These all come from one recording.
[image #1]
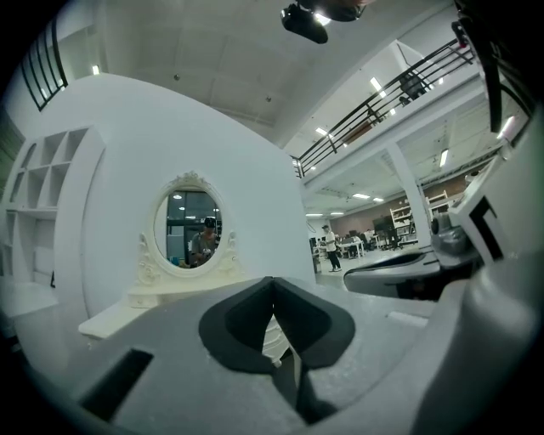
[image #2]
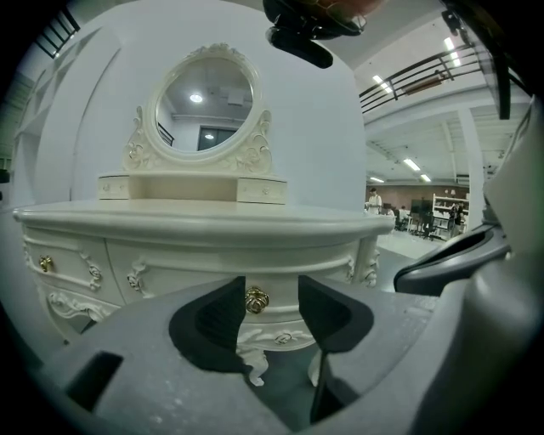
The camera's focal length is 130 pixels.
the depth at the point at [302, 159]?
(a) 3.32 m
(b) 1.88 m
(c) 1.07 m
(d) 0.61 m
d
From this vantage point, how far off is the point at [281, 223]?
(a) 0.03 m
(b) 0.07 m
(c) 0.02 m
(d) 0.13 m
d
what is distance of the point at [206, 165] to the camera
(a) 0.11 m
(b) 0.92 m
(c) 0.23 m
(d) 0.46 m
d
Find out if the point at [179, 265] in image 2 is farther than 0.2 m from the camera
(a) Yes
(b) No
b
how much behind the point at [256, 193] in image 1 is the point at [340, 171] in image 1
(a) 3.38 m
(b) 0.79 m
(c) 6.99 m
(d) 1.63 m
d
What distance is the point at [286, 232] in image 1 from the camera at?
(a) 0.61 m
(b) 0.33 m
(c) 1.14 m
c
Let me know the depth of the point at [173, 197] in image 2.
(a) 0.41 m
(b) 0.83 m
a
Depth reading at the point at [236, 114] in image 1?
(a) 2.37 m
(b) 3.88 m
b
